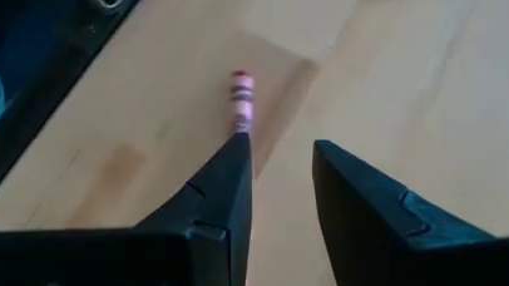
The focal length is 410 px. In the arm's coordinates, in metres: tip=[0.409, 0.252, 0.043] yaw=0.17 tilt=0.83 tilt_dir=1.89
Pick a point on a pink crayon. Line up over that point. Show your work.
Pink crayon: at (241, 92)
Spot straight below the gripper: (302, 190)
Offset right in the image ~ -0.022 m
Offset up in the image ~ 0.040 m
Image right, in the arm's axes = (cos(yaw), sin(yaw)) = (cos(0.17), sin(0.17)) = (0.986, 0.169)
Image up, in the arm's axes = (-sin(yaw), cos(yaw)) = (-0.169, 0.986)
Move = offset right * image right + offset up * image up = -0.022 * (0.986, 0.169) + 0.040 * (-0.169, 0.986) = (-0.028, 0.036) m
Target = tip + move = (0.409, 0.252) + (-0.028, 0.036) = (0.381, 0.288) m
Distance to move = sqrt((-0.028)**2 + 0.036**2) = 0.046 m
Lined up before the move (within 0.02 m)? 0.046 >= 0.02, so no
